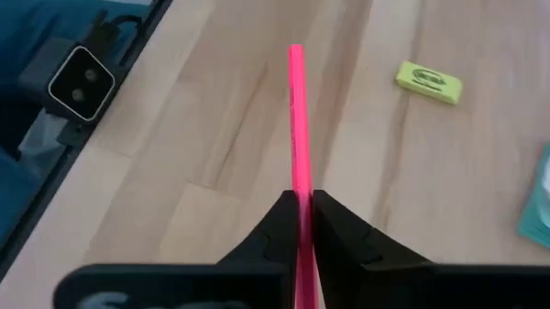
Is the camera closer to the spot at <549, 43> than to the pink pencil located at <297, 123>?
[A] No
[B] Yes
[A] No
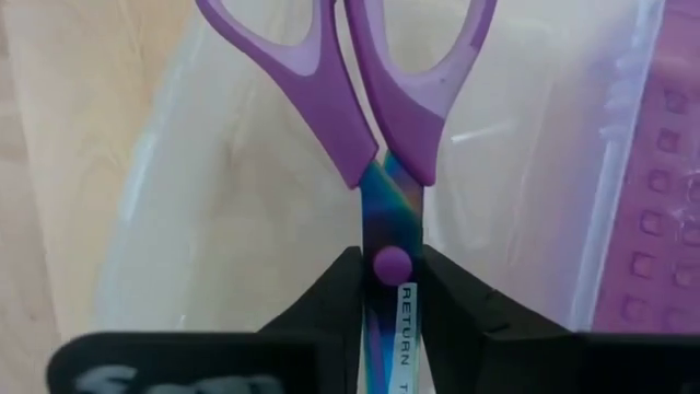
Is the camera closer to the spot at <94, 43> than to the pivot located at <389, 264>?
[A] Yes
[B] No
[B] No
